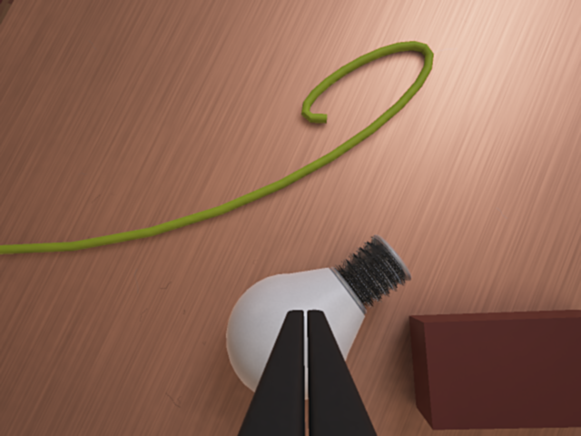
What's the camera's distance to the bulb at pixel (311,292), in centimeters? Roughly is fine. around 16 cm
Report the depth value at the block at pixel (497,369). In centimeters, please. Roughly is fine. around 17 cm
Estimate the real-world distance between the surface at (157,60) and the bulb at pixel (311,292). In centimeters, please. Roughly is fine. around 16 cm
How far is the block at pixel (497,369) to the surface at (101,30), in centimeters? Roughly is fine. around 27 cm
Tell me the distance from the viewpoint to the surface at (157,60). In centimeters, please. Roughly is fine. around 23 cm
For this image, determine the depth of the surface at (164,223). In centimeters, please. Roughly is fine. around 21 cm
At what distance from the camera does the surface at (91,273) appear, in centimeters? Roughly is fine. around 21 cm
